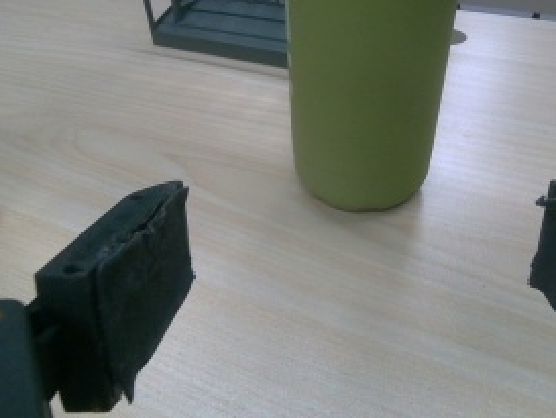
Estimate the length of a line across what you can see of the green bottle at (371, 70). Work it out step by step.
Actual size ≈ 6.4 cm
Edges: (290, 70), (445, 70)
Size in the image = 445 − 290 = 155 px
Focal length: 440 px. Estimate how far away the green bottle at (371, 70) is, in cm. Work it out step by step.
Distance = focal length × actual size ÷ size in the image = 440 × 6.4 ÷ 155 = 18.2 cm
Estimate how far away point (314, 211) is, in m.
0.22
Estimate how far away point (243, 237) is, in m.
0.20
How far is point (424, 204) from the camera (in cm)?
22.2
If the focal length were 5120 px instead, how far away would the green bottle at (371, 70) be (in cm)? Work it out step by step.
Distance = focal length × actual size ÷ size in the image = 5120 × 6.4 ÷ 155 = 211.4 cm
